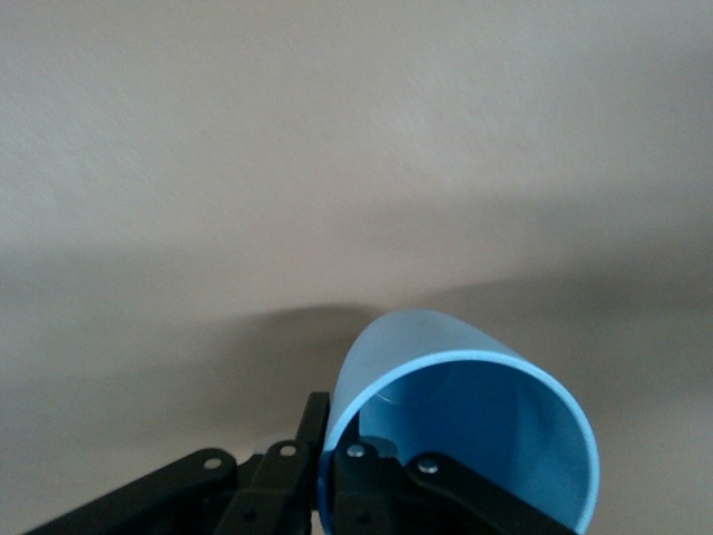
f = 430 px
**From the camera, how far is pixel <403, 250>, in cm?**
Roughly 24.4 centimeters.

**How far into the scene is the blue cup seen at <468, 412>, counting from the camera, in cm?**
Roughly 20.3 centimeters.

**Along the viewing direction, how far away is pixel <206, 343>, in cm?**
Roughly 23.9 centimeters.

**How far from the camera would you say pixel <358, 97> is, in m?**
Roughly 0.225 meters.

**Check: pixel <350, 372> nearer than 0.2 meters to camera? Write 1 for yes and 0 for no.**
1

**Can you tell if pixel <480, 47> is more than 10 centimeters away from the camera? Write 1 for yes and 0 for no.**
1

